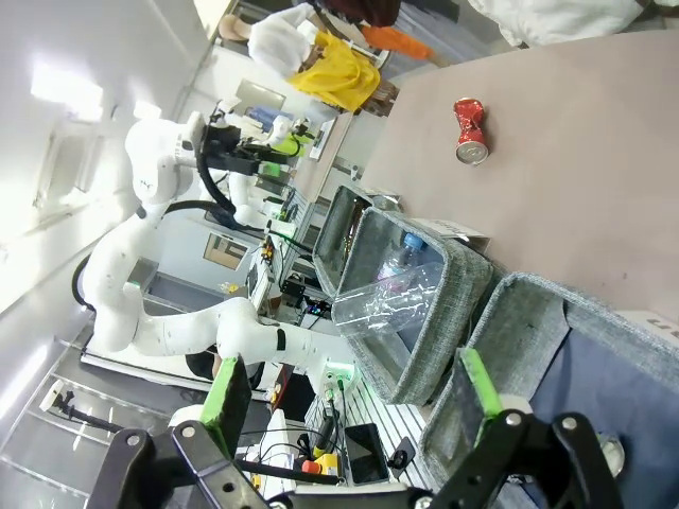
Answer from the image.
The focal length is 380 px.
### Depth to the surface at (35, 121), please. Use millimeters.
The camera is 2019 mm from the surface at (35, 121).

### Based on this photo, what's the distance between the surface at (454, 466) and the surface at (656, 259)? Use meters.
Approximately 0.291 m.

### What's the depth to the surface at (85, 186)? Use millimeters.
The depth is 3090 mm.

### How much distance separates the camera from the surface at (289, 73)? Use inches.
I'd estimate 91.6 in.

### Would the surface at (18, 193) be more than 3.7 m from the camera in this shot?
No

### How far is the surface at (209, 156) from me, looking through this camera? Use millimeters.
Roughly 695 mm from the viewpoint.

